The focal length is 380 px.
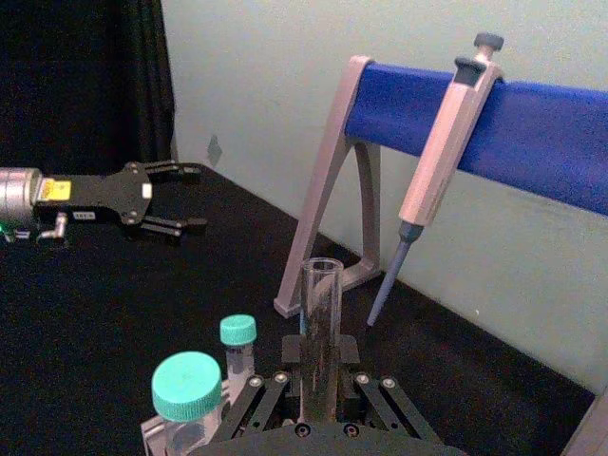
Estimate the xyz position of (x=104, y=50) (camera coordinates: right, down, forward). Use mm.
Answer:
(-448, -402, 839)

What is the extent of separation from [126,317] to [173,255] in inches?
5.26

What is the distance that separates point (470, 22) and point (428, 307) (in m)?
0.312

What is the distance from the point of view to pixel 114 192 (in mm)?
359

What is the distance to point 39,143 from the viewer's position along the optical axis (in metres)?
0.831

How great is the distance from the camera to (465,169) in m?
0.276

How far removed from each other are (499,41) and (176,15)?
2.529 ft

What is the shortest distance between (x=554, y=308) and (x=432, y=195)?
21.1 cm

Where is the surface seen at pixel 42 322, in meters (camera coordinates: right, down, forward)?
(-0.272, 0.099, 0.388)

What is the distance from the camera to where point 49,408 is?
0.987ft

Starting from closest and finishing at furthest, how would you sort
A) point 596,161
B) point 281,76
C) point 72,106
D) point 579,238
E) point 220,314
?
point 596,161 < point 579,238 < point 220,314 < point 281,76 < point 72,106

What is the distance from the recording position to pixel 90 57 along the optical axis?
82.9 centimetres

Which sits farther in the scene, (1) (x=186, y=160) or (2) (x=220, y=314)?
(1) (x=186, y=160)

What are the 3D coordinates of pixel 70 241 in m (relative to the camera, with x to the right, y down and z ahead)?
(-0.334, 0.020, 0.536)

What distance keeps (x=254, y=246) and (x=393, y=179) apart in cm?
22.3

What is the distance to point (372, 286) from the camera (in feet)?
1.602

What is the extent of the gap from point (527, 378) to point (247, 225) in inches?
16.89

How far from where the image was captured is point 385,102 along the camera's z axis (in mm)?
327

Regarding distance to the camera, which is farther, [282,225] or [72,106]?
[72,106]

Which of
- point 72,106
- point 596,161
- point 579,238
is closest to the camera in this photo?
point 596,161

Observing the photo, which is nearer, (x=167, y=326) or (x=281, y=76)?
(x=167, y=326)

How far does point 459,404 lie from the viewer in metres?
0.332

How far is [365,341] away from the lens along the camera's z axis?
0.396 meters
